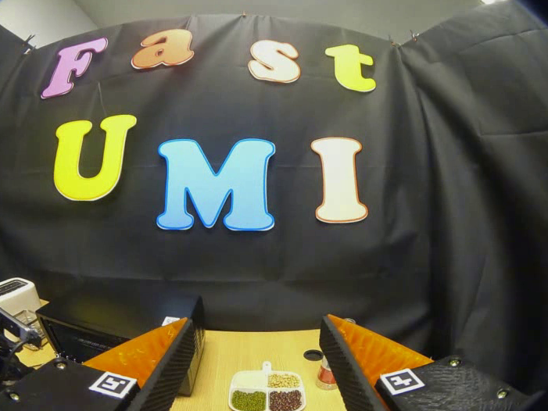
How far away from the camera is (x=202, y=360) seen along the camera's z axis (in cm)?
47.1

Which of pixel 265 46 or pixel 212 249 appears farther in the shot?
pixel 265 46

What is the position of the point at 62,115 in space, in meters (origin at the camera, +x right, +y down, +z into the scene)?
(-0.727, -0.377, 0.588)

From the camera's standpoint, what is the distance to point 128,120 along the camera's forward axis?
2.112 ft

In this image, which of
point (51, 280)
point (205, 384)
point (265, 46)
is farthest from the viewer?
point (265, 46)

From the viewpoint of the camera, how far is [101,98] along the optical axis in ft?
2.042

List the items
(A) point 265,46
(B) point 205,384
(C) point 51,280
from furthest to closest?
(A) point 265,46 → (C) point 51,280 → (B) point 205,384

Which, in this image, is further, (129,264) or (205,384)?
(129,264)

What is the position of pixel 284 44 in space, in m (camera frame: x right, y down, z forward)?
(0.054, -0.715, 0.787)

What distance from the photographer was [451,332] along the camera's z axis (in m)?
0.549

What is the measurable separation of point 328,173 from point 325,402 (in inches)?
26.74

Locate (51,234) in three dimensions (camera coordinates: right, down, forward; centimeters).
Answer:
(-72.0, 9.6, 57.2)

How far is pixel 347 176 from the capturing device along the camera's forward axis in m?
0.752

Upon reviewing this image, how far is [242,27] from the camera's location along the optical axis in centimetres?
75.2

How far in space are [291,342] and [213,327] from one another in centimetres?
23.3

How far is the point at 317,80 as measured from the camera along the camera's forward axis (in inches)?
31.13

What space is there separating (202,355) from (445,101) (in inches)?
50.14

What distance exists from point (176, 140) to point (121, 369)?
0.715 m

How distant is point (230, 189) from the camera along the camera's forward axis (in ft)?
2.272

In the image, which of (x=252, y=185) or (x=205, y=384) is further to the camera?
(x=252, y=185)

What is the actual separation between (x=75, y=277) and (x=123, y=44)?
0.985 m

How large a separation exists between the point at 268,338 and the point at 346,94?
3.071 feet

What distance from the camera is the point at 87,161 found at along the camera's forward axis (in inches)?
24.08
